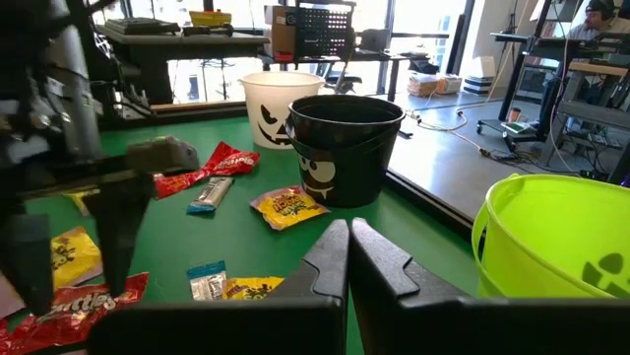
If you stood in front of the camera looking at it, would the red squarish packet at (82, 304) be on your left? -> no
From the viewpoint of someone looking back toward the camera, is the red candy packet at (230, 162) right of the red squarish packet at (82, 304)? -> no
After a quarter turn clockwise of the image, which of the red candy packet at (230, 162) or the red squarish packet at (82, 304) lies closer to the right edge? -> the red candy packet
